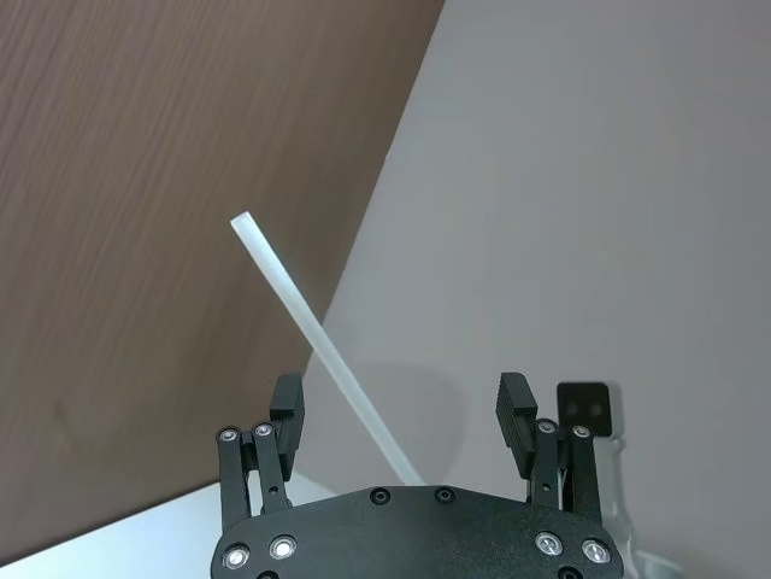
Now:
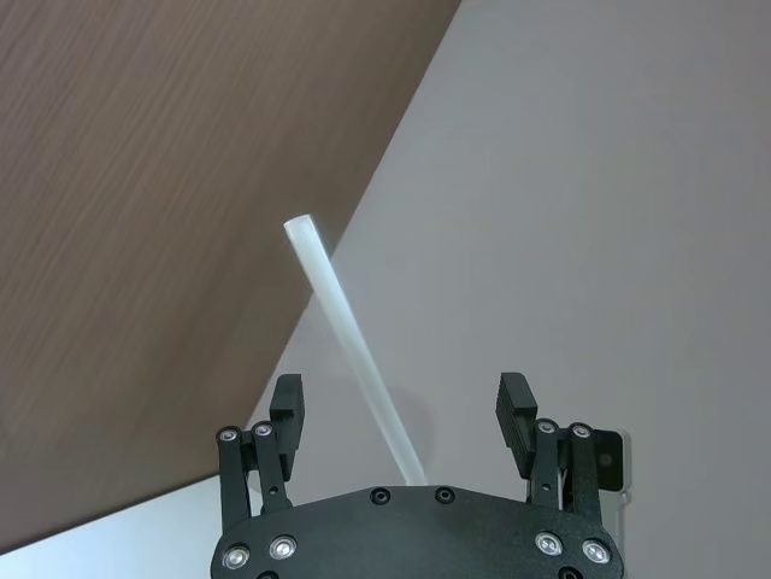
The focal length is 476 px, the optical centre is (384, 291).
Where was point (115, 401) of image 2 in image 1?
[159, 397]
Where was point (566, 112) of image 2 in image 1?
[564, 79]
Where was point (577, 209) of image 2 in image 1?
[583, 174]
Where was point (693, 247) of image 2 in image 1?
[705, 199]
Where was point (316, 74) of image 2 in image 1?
[308, 78]
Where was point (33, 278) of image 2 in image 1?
[73, 293]
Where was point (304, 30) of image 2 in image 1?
[289, 40]
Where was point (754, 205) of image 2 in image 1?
[767, 148]
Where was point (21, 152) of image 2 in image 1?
[49, 187]
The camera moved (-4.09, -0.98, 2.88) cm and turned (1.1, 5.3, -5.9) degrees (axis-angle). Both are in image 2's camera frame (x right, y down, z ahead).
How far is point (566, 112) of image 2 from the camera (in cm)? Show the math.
Same point in image 1: (564, 79)
Lens distortion: small
Without the rotation = (564, 79) rotated by (-1.1, -5.3, 5.9) degrees = (533, 113)
Shift in x = 533 − 566 = -33 px
Pixels from centre = 533 − 384 = 149 px
Depth = (focal length × move right − pixels from centre × move ahead) / shift = (476 × (-4.09) − 149 × 2.88) / (-33) = (-1946.84 − 429.12) / (-33) = -2375.96 / (-33) = 72.0 cm
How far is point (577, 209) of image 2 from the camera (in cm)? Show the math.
Same point in image 1: (583, 174)
Lens distortion: small
Without the rotation = (583, 174) rotated by (-1.1, -5.3, 5.9) degrees = (542, 205)
Shift in x = 542 − 577 = -35 px
Pixels from centre = 542 − 384 = 158 px
Depth = (focal length × move right − pixels from centre × move ahead) / shift = (476 × (-4.09) − 158 × 2.88) / (-35) = (-1946.84 − 455.04) / (-35) = -2401.88 / (-35) = 68.6 cm
